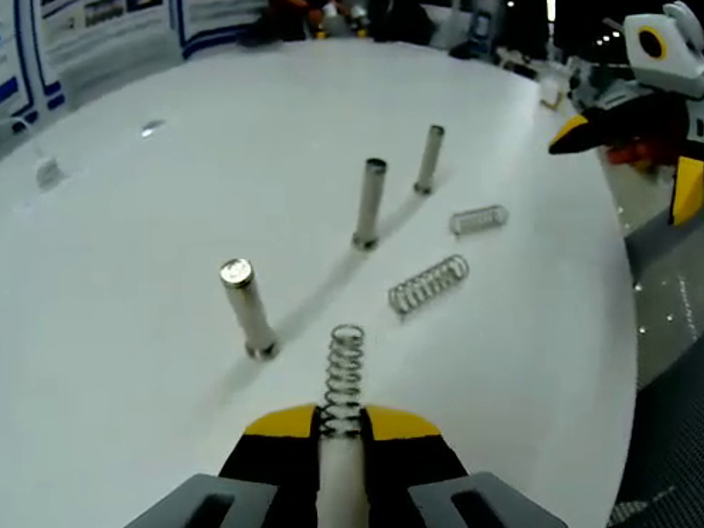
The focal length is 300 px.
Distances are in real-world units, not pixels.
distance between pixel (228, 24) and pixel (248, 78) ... 1991mm
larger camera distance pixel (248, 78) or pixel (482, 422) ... Pixel (248, 78)
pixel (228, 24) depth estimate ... 1624mm
